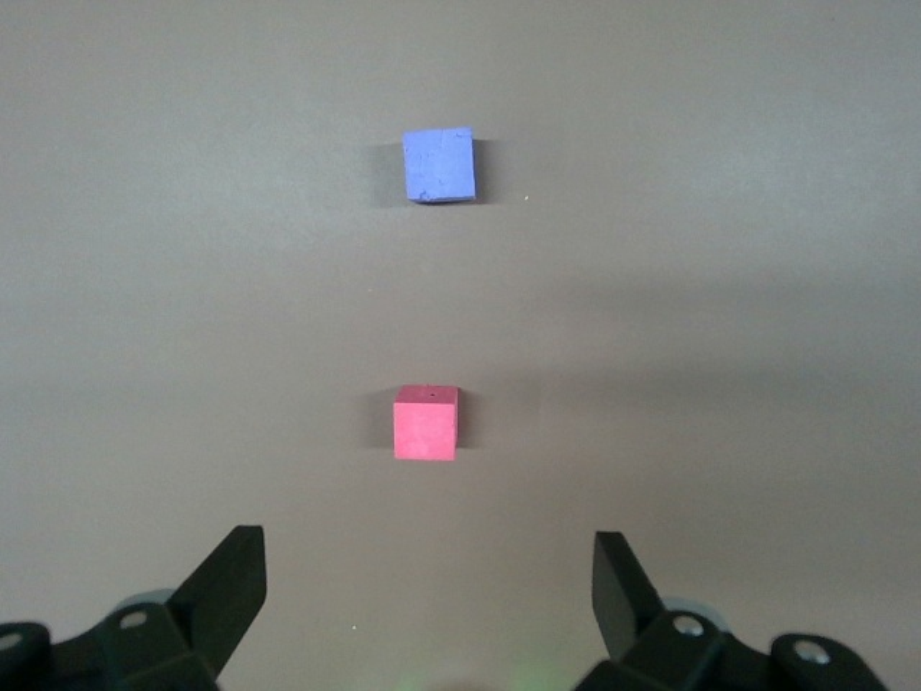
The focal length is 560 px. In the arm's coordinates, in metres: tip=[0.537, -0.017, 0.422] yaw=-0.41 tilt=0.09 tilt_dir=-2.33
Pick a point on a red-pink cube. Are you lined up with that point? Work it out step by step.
Red-pink cube: at (423, 409)
Spot straight below the gripper: (467, 340)
Offset right in the picture ~ -0.043 m
Offset up in the picture ~ -0.058 m
Picture right, in the arm's axes = (cos(yaw), sin(yaw)) = (cos(-0.41), sin(-0.41)) = (0.917, -0.399)
Picture up, in the arm's axes = (-sin(yaw), cos(yaw)) = (0.399, 0.917)
Move = offset right * picture right + offset up * picture up = -0.043 * (0.917, -0.399) + (-0.058) * (0.399, 0.917) = (-0.063, -0.036) m
Target = tip + move = (0.537, -0.017) + (-0.063, -0.036) = (0.474, -0.053) m
Length of the move = sqrt((-0.063)**2 + (-0.036)**2) = 0.073 m
Lined up (within 0.02 m)? 0.073 >= 0.02, so no
